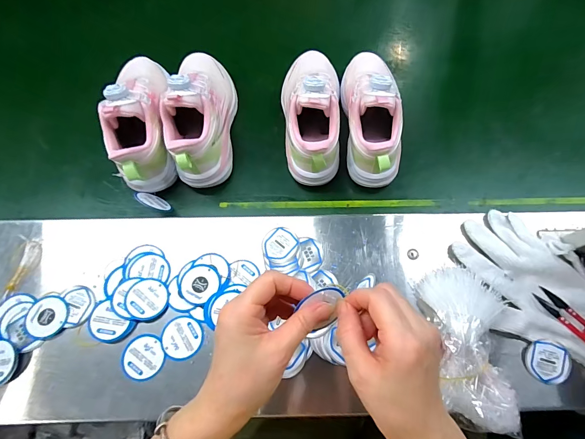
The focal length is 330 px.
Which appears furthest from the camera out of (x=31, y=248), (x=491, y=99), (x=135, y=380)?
(x=491, y=99)

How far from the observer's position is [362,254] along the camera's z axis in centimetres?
42.2

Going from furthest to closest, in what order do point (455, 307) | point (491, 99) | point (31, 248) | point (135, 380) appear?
point (491, 99), point (31, 248), point (135, 380), point (455, 307)

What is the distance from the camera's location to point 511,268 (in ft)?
1.270

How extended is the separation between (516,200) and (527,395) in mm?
258

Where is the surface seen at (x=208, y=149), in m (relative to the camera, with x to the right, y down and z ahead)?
(-0.108, -0.092, 0.448)

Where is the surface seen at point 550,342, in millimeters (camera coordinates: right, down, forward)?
(301, 143, 358)

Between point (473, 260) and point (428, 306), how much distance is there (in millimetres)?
85

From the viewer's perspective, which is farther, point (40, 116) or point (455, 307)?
point (40, 116)

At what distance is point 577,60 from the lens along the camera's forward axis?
1.899 ft

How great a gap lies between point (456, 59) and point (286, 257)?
0.471 meters

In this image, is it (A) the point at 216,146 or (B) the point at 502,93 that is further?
(B) the point at 502,93

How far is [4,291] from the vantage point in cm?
43.9

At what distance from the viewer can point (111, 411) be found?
387 millimetres

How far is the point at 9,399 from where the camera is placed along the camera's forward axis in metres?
0.399

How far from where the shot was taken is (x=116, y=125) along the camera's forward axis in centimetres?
45.6

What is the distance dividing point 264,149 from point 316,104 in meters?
0.129

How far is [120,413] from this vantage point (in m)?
0.385

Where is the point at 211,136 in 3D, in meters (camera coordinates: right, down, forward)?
(-0.104, -0.110, 0.448)

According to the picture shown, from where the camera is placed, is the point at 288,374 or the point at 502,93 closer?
the point at 288,374

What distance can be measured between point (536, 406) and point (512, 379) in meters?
0.033

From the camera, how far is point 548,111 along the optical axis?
51.2 cm

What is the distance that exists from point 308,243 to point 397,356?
231mm
